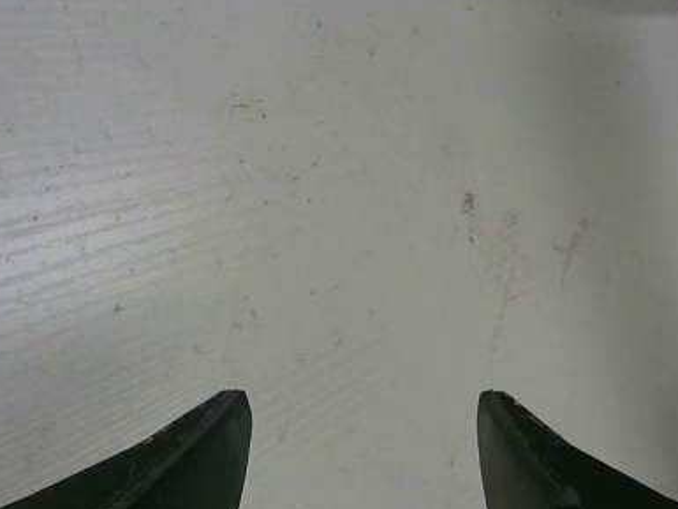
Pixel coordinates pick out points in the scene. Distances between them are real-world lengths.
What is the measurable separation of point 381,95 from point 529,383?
0.143m

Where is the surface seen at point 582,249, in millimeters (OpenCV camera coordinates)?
(132, -3, 366)

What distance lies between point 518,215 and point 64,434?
0.232m

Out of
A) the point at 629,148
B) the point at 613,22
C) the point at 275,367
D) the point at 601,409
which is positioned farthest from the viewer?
the point at 613,22

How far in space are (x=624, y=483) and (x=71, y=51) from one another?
0.610 ft

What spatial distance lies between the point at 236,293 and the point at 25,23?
0.094 metres

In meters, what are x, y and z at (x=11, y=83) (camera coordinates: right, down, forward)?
(-0.086, -0.045, 0.192)

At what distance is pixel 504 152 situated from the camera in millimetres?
339

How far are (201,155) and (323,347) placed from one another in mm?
74

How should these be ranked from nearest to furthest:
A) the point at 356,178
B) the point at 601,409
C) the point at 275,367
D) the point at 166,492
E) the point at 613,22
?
the point at 166,492, the point at 275,367, the point at 356,178, the point at 601,409, the point at 613,22

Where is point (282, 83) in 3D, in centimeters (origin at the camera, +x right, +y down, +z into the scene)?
(-2.0, -6.0, 25.5)

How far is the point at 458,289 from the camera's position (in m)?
0.291

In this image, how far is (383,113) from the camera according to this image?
28.6cm

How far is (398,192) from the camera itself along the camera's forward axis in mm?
281

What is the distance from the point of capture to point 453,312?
285mm

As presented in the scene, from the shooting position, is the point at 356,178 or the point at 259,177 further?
the point at 356,178

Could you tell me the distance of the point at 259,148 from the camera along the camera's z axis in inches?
9.46

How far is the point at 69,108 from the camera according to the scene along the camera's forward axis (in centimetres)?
20.0

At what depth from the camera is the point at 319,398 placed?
230mm

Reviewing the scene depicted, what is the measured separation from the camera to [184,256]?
21.1 centimetres

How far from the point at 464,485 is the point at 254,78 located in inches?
6.77

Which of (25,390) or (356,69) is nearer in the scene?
(25,390)

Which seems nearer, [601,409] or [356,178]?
[356,178]
